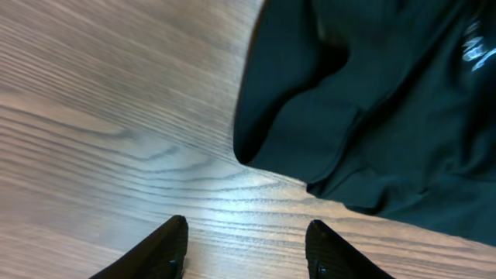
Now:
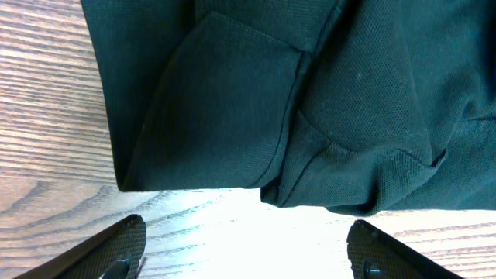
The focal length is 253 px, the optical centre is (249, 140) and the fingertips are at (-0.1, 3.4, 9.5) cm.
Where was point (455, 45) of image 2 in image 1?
[448, 128]
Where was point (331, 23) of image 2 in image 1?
[383, 99]
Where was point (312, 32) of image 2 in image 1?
[370, 101]
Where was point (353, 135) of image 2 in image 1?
[381, 165]
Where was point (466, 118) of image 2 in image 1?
[446, 171]
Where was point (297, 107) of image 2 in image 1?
[350, 141]
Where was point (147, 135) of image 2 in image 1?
[270, 137]
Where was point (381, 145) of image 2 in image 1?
[395, 174]
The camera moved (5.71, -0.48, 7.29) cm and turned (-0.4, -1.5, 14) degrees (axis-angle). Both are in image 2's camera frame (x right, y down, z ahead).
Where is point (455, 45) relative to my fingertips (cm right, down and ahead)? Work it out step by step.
Same point in image 1: (448, 128)
Lens distortion: small
With the camera's turn undone = (448, 128) rotated by (0.4, 1.5, -14) degrees = (450, 76)
Disparity in y = 76 − 45 = 31 px
Pixels from centre = 76 − 140 = -64 px
Depth = (focal length × move down − pixels from centre × move ahead) / disparity = (253 × (-0.48) − (-64) × 7.29) / 31 = (-121.44 − (-466.56)) / 31 = 345.12 / 31 = 11.1 cm
Right of the camera ≈ 9.2 cm
Down from the camera ≈ -4.3 cm
From the fingertips = (right, down, depth) − fingertips = (9.2, -4.3, 11.1) − (-0.1, 3.4, 9.5) = (9.3, -7.7, 1.6) cm
Between the fingers? no
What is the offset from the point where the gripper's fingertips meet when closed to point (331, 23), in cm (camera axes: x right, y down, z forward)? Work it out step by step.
Same point in image 1: (383, 99)
Lens distortion: small
With the camera's turn undone = (383, 99) rotated by (0.4, 1.5, -14) degrees = (377, 64)
Disparity in x = 377 − 331 = 46 px
Pixels from centre = 377 − 249 = 128 px
Depth = (focal length × move right − pixels from centre × move ahead) / disparity = (253 × 5.71 − 128 × 7.29) / 46 = (1444.63 − 933.12) / 46 = 511.51 / 46 = 11.1 cm
Right of the camera = (x − centre x) × depth / focal length = (331 − 249) × 11.1 / 253 = 3.6 cm
Down from the camera = (y − centre y) × depth / focal length = (23 − 140) × 11.1 / 253 = -5.1 cm
From the fingertips = (right, down, depth) − fingertips = (3.6, -5.1, 11.1) − (-0.1, 3.4, 9.5) = (3.7, -8.5, 1.6) cm
Between the fingers? no
